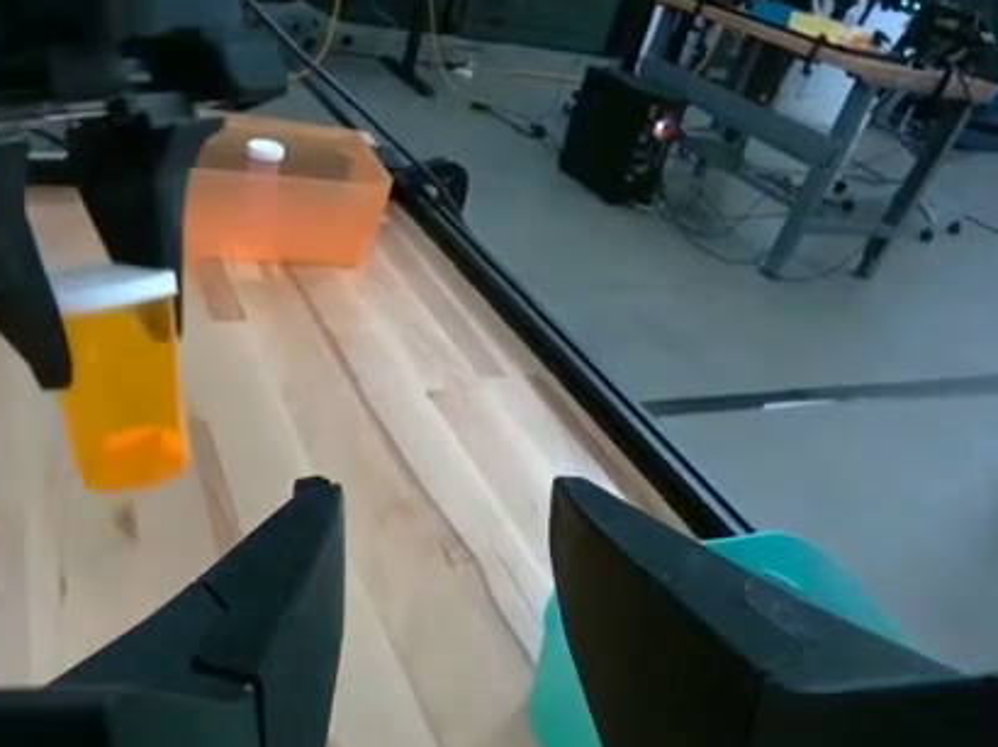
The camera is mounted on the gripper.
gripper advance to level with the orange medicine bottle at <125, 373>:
14.5 cm
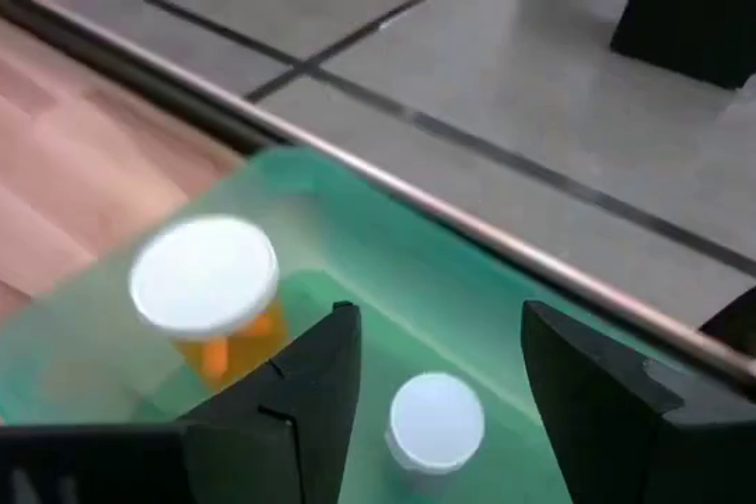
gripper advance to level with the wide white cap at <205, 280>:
3.2 cm
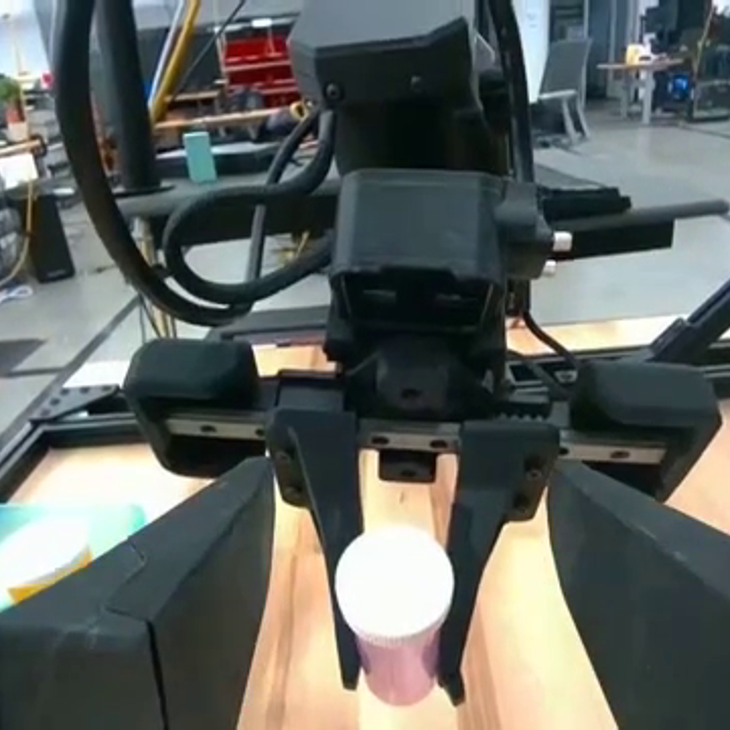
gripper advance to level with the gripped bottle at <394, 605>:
1.9 cm
